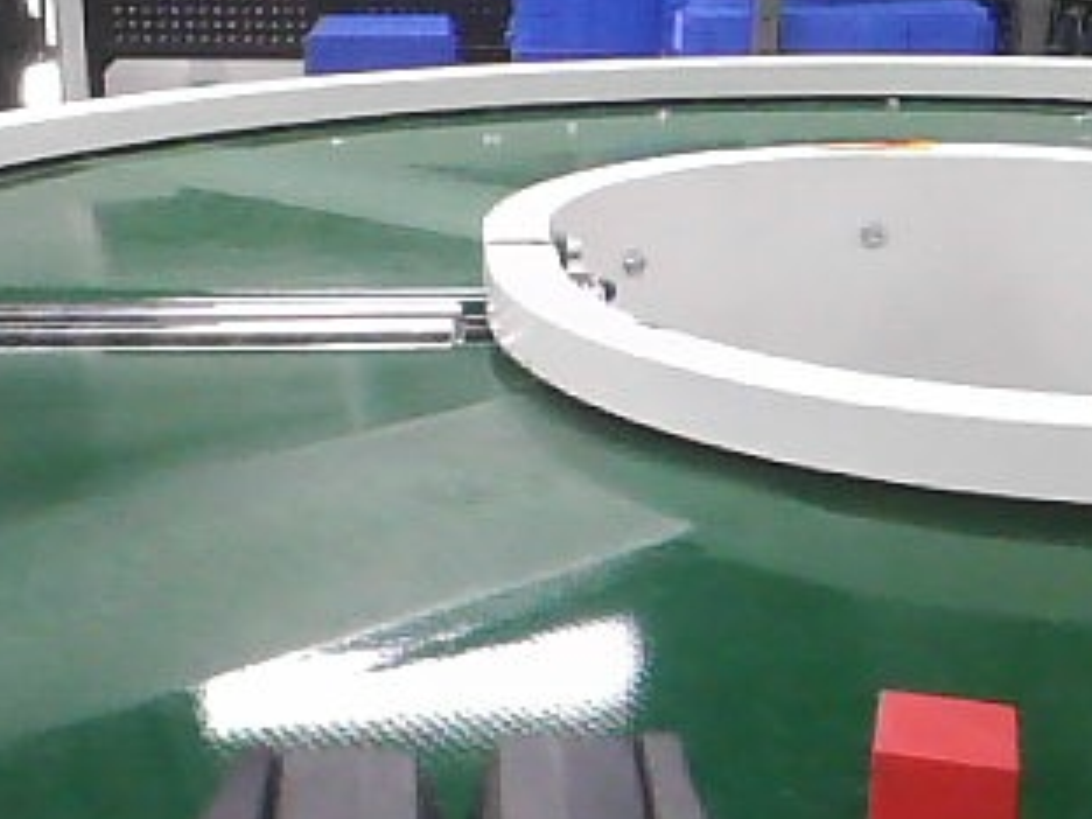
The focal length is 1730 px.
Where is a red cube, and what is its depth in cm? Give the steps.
Pixel: (946, 785)
Edges: (870, 781), (1019, 798)
Apparent size = sqrt((1019 - 870)**2 + (798 - 781)**2) = 150 px
Real size ~ 3.7 cm
Depth = focal length * real size / apparent size = 1730 * 3.7 / 150 = 42.7 cm
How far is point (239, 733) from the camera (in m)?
0.53
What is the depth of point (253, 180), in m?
1.34
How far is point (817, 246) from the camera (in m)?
1.23
